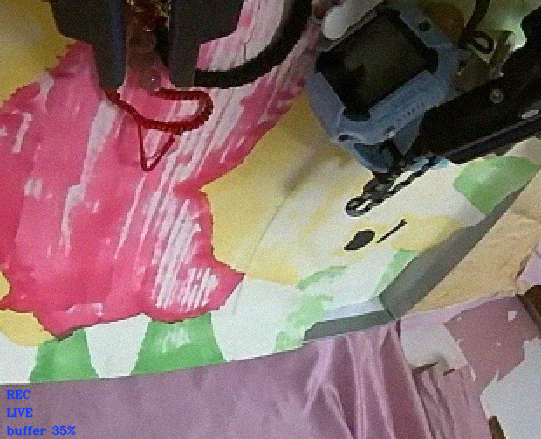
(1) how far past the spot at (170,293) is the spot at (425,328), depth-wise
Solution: 1446 millimeters
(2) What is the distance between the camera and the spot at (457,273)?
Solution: 1510 millimeters
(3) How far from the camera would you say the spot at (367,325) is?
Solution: 340 millimeters
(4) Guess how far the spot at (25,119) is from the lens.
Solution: 130 millimeters
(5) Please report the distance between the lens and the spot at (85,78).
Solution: 130 millimeters
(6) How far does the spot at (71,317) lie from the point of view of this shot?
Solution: 201 millimeters
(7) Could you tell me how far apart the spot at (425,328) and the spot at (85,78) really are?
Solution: 1756 millimeters
